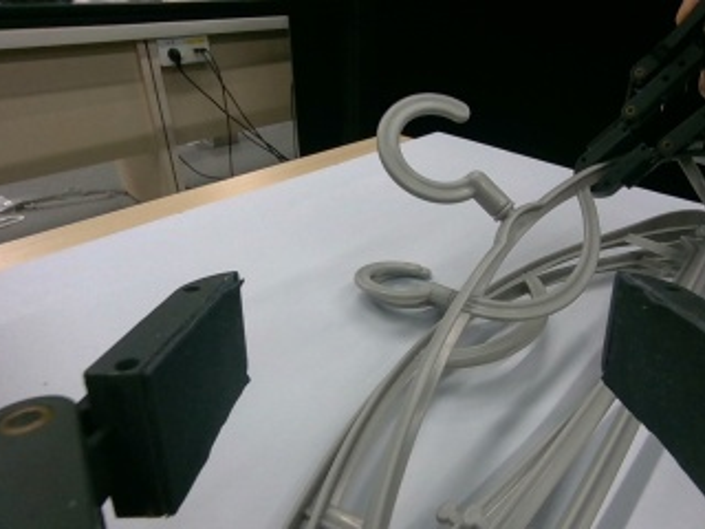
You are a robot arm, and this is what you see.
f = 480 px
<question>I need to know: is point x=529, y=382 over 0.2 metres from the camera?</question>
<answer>Yes.</answer>
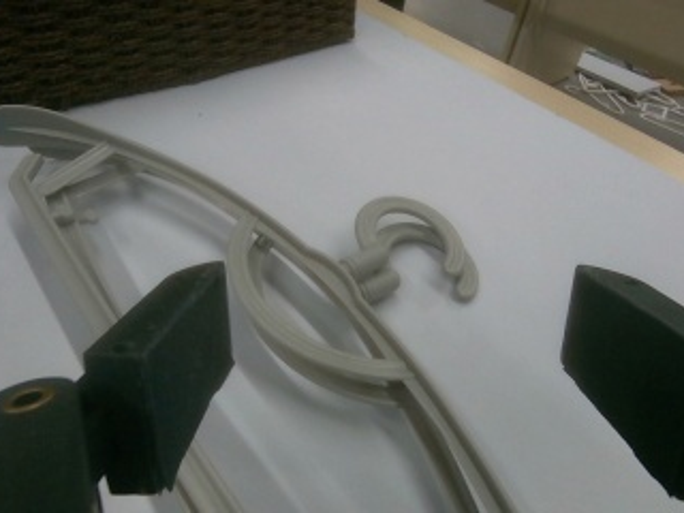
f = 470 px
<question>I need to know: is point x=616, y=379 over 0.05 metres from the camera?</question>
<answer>Yes.</answer>
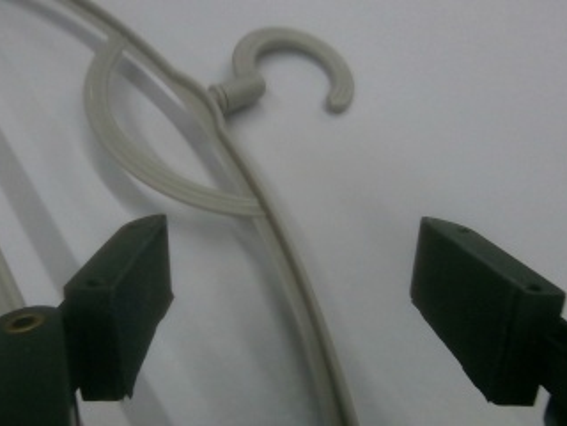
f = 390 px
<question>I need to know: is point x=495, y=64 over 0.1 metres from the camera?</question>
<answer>Yes.</answer>
